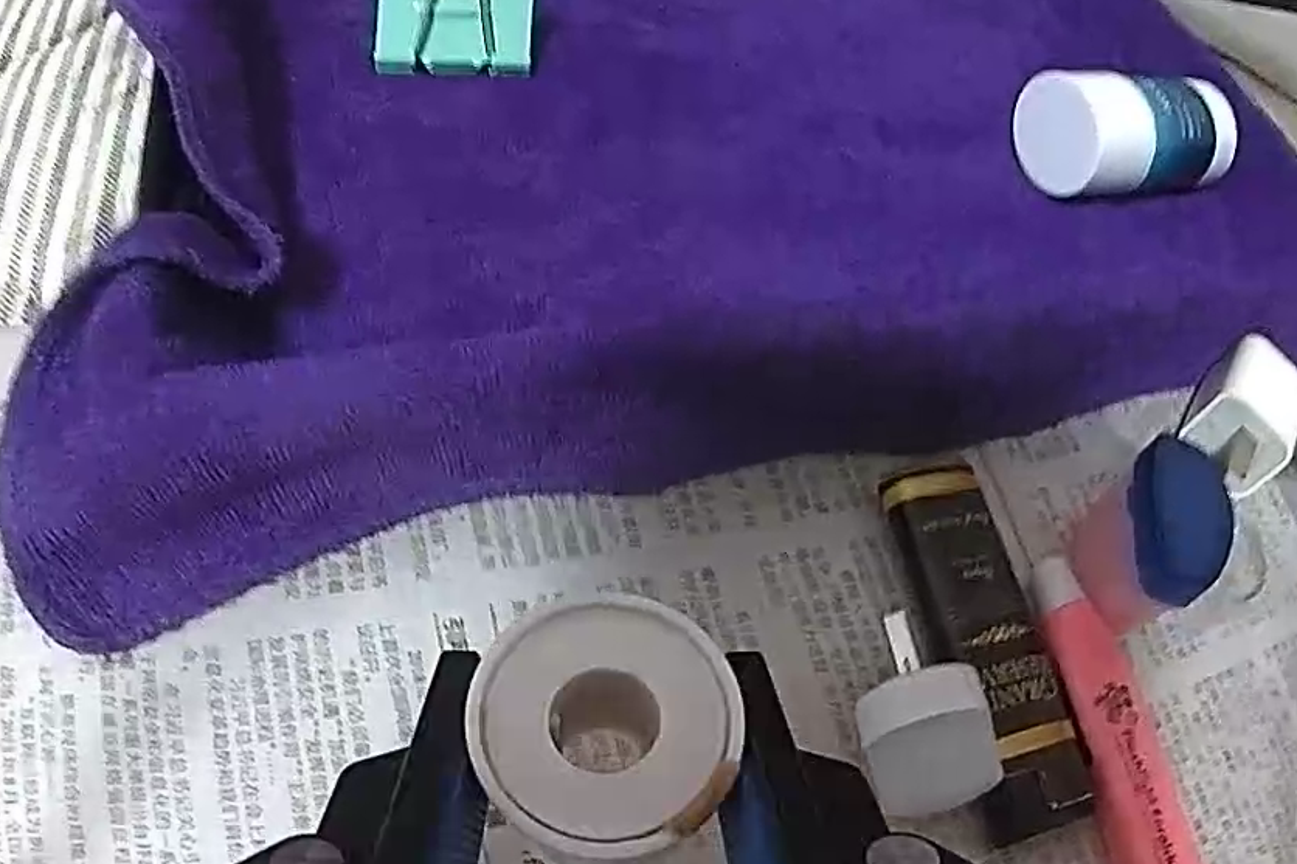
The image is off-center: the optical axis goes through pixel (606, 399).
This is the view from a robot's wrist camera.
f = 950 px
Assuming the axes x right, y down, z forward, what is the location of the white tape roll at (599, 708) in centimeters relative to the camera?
0.0, 3.0, 10.4
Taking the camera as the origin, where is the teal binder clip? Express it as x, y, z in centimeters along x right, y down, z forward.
-4.0, -10.9, 23.1
